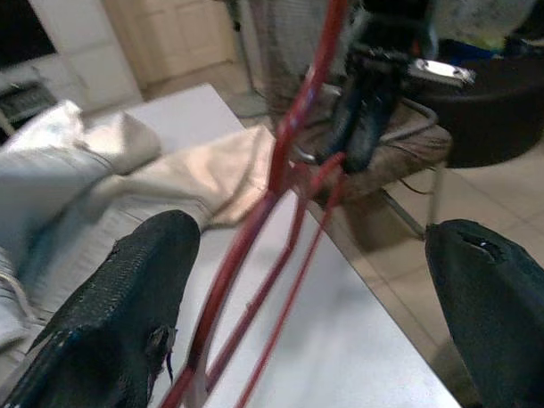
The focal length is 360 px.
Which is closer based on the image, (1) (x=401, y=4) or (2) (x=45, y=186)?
(1) (x=401, y=4)

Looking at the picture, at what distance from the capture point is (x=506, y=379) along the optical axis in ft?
0.224

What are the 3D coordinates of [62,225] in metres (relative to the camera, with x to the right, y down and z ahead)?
(-0.211, 0.022, 0.364)

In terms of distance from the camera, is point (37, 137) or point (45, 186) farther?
point (37, 137)

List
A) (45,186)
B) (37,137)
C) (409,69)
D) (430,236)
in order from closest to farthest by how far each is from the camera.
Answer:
(430,236) → (409,69) → (45,186) → (37,137)

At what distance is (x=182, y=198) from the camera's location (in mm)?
386

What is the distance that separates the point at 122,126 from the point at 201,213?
0.164 m

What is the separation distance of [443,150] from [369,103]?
0.836 meters

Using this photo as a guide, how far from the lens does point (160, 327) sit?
2.98 inches

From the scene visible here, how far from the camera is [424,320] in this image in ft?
3.257

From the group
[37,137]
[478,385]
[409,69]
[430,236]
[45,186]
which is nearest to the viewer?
[478,385]

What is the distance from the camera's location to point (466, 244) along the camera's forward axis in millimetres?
83

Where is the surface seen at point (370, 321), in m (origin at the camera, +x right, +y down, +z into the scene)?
(0.081, 0.096, 0.294)

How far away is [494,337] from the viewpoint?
72mm

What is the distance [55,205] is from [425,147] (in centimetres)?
87.0

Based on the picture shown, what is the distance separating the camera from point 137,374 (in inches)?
2.65

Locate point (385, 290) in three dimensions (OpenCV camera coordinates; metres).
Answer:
(0.343, 0.264, 1.084)

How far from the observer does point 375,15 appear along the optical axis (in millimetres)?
233

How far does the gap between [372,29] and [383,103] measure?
0.054 m

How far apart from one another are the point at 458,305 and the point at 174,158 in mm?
401

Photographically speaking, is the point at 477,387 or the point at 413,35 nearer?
the point at 477,387

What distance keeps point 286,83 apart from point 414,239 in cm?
66.2

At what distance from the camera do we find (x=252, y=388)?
267 millimetres
